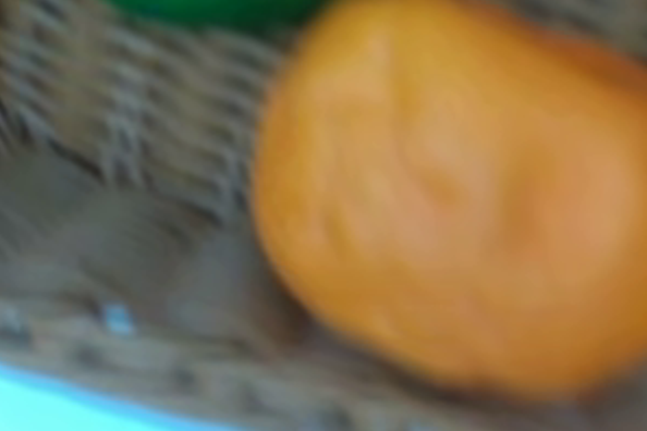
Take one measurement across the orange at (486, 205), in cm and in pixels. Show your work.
Actual span ≈ 5.6 cm
Opposite edges: (422, 376), (551, 32)
Apparent span = sqrt((551 - 422)^2 + (376 - 32)^2) = 367 px
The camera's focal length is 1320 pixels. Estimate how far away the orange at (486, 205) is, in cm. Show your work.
Distance from the camera = focal length * actual span / apparent span = 1320 * 5.6 / 367 = 20.1 cm
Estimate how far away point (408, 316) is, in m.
0.203
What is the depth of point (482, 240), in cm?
19.6
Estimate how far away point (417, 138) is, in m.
0.195
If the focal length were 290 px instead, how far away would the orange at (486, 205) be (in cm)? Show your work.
Distance from the camera = focal length * actual span / apparent span = 290 * 5.6 / 367 = 4.4 cm
